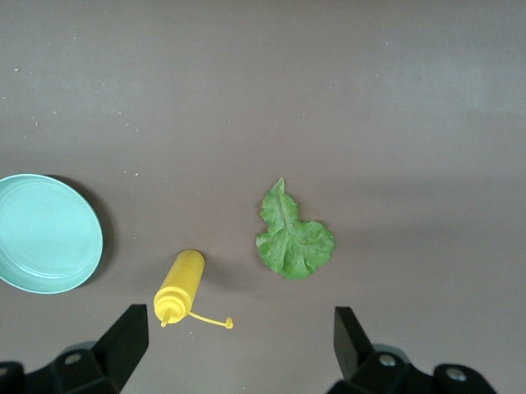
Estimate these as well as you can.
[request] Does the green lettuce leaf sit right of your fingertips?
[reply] Yes
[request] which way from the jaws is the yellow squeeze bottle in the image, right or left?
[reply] Left
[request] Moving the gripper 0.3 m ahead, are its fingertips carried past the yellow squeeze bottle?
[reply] Yes
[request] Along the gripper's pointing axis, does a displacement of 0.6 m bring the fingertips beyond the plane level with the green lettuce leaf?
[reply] Yes
